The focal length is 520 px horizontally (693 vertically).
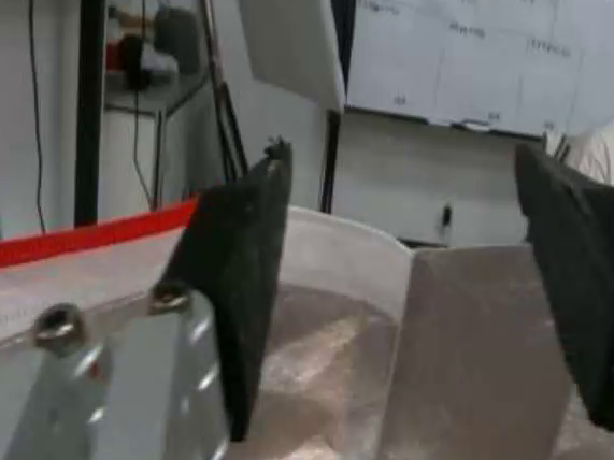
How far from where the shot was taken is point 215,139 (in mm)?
2957

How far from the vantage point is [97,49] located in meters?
1.281

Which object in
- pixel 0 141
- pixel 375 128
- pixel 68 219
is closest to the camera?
pixel 0 141

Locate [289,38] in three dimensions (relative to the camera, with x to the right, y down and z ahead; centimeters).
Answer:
(-5.0, -45.8, 167.0)

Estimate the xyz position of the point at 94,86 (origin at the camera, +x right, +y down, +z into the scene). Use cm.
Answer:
(-50.3, -25.9, 131.1)

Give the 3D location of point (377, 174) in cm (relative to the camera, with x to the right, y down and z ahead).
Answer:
(41.8, -23.8, 301.0)

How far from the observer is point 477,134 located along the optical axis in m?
2.942

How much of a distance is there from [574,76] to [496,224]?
2.611 feet

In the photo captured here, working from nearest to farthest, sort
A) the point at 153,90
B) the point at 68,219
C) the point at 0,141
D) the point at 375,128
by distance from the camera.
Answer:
1. the point at 0,141
2. the point at 68,219
3. the point at 153,90
4. the point at 375,128

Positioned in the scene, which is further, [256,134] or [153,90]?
[256,134]

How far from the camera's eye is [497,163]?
3000 mm

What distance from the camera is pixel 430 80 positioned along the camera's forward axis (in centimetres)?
266.5

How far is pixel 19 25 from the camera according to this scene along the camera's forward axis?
3.371ft

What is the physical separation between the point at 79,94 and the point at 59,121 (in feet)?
0.291

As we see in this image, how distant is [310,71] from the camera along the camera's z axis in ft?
5.406

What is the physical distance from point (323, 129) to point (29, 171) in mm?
1941

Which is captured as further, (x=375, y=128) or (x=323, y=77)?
(x=375, y=128)

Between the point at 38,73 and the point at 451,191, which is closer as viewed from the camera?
the point at 38,73

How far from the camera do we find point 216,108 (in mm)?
2763

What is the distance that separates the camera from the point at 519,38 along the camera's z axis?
2628 millimetres

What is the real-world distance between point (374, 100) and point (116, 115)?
1.385 m

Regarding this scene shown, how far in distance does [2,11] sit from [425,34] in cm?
205.1

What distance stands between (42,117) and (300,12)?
2.426ft
